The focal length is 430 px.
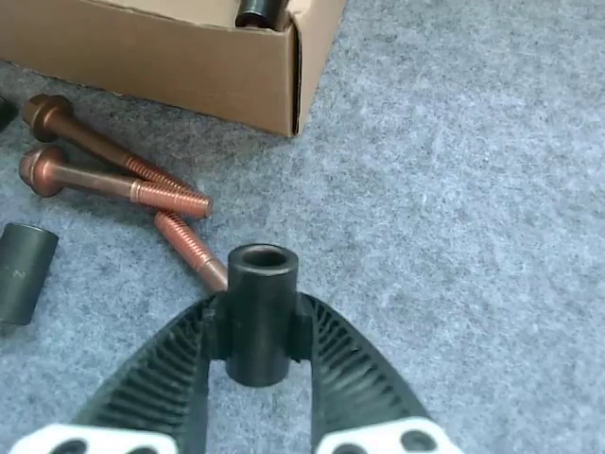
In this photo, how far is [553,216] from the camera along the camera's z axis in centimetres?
17.1

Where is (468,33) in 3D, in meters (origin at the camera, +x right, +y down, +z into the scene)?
(0.079, -0.085, 0.199)

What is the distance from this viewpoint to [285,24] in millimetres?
125

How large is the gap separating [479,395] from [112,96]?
0.19 metres

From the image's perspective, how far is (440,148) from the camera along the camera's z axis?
18.0 cm

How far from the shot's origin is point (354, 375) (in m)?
0.09

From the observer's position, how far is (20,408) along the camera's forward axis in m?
0.15

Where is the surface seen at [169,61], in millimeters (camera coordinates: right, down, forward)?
(-44, -54, 148)

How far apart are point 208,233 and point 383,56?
111 mm

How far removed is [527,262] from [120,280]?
0.506ft

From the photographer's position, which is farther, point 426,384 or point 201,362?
point 426,384

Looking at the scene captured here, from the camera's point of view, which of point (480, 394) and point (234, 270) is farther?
point (480, 394)

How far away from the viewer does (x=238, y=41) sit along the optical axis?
13.0cm

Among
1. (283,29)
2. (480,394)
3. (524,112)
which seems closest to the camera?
(283,29)

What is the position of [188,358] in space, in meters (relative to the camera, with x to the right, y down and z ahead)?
(-0.024, 0.030, 0.093)

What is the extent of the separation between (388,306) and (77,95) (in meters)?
0.16

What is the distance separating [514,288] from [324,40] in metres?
0.12

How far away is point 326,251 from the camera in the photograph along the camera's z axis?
6.50 inches

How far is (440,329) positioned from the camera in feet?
0.52

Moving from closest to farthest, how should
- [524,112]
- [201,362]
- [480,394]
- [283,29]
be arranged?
[201,362] < [283,29] < [480,394] < [524,112]

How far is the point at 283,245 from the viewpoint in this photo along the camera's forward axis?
6.52 inches

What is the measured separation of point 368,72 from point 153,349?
0.15 m

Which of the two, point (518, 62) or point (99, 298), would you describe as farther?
point (518, 62)
